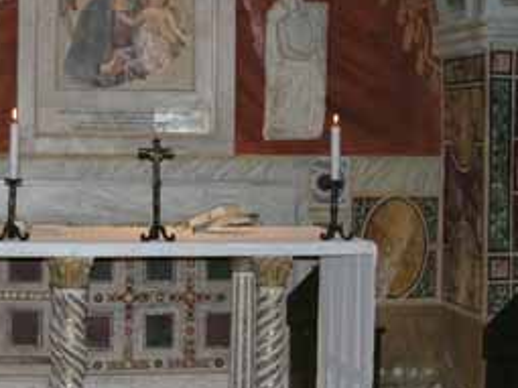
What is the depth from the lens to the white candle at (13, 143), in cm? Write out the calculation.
Edge pixels: (14, 107), (13, 178)
Actual size across the line of sight ≈ 37.4 cm
Apparent size = √((14 - 13)² + (178 - 107)²) = 71 px
Focal length ≈ 1010 px
Depth = focal length × actual size / apparent size = 1010 × 37.4 / 71 = 532.0 cm
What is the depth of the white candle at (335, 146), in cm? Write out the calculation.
Edge pixels: (335, 113), (335, 180)
Actual size across the line of sight ≈ 37.0 cm
Apparent size = 180 - 113 = 67 px
Depth = focal length × actual size / apparent size = 1010 × 37.0 / 67 = 557.8 cm
